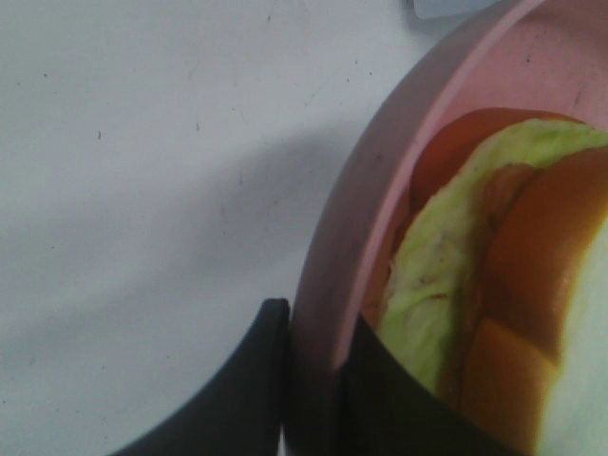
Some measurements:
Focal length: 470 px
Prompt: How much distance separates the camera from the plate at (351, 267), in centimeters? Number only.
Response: 8.5

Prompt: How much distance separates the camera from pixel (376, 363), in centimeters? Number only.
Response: 8.5

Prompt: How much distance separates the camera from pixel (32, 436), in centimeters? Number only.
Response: 25.3

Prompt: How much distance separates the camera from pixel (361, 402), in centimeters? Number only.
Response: 7.3

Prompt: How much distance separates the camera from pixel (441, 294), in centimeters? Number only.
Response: 11.6

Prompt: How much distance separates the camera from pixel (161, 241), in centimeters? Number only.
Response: 27.8

